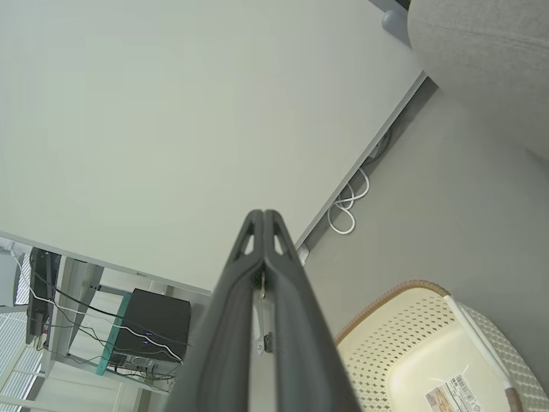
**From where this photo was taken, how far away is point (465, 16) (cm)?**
25.2 centimeters

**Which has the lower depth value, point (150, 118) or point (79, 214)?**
point (150, 118)

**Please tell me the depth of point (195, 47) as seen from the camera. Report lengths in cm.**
58.4 centimeters

